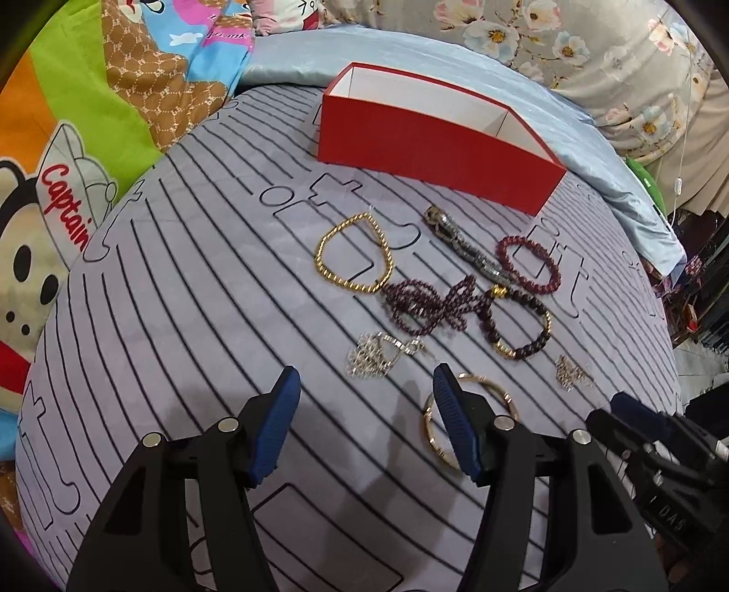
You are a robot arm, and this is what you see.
Q1. I need to know which is nearer the camera, the open red box seen at (433, 141) or the surface at (233, 295).
A1. surface at (233, 295)

Q2. I need to know which is nearer the camera, the silver watch seen at (465, 246) or the surface at (219, 241).
A2. surface at (219, 241)

Q3. I need to know which is nearer the camera, the surface at (224, 385) or the surface at (505, 432).
A3. surface at (505, 432)

